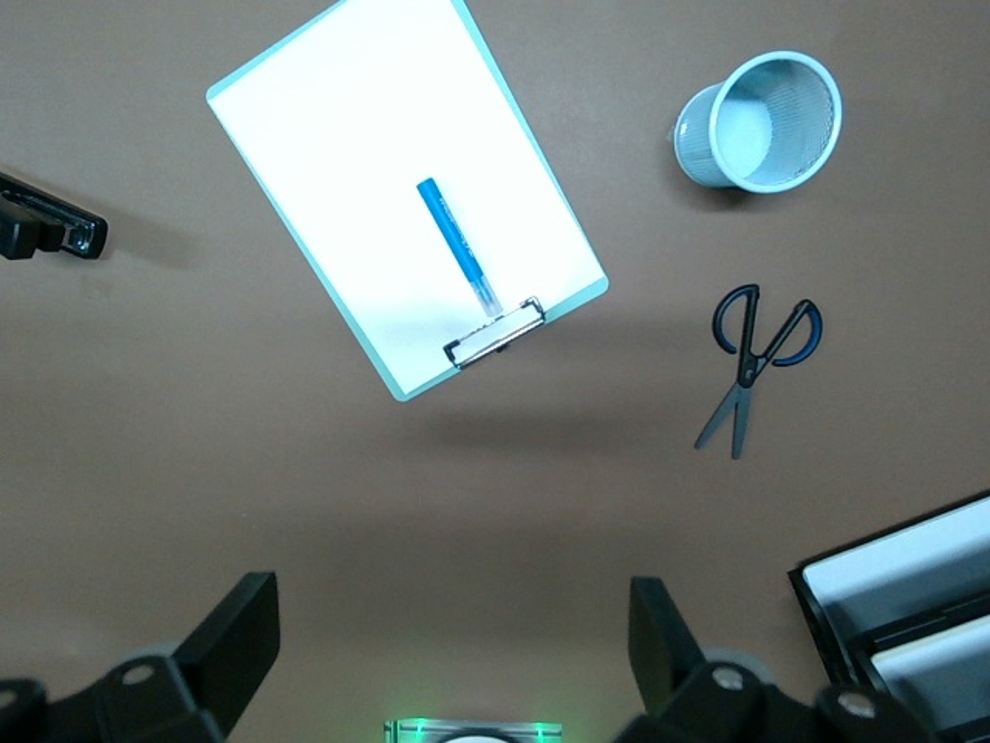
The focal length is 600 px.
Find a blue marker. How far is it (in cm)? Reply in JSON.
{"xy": [427, 189], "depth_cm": 49.9}
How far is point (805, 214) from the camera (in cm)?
51.0
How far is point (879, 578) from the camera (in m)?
0.573
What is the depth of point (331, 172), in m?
0.507
